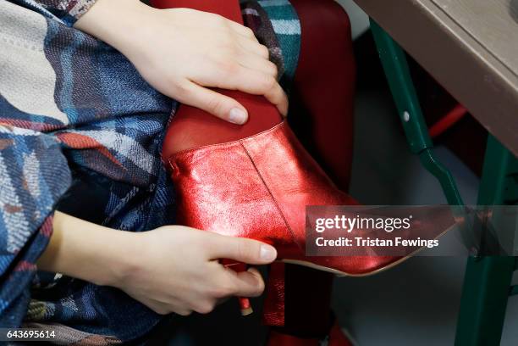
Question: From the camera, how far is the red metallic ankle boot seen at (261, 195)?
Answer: 786 mm

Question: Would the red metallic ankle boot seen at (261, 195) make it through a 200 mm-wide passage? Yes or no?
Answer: yes

